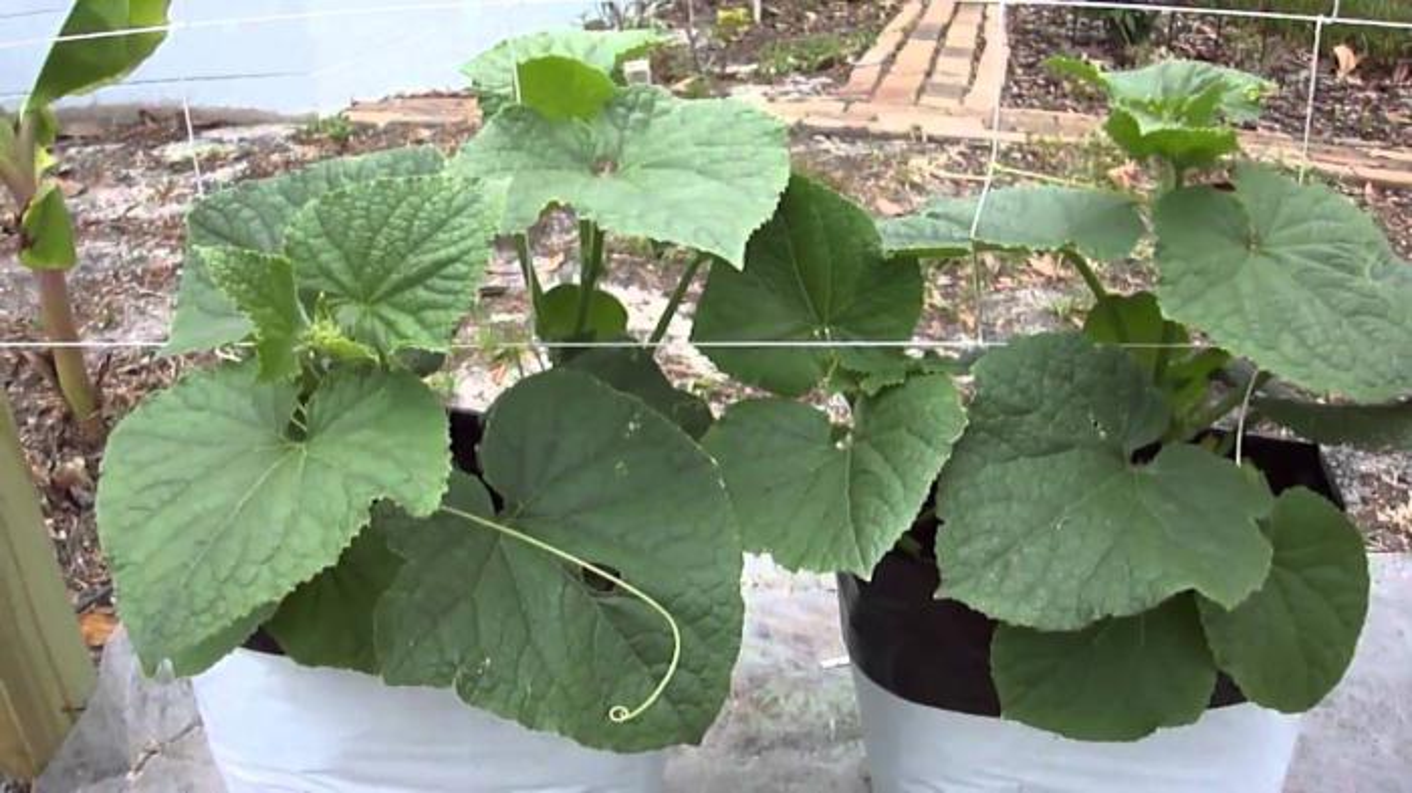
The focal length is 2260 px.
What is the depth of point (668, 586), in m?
1.276
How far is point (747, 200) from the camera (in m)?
1.256
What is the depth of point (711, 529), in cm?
127.8
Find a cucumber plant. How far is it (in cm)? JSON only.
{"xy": [1144, 406], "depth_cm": 131.8}
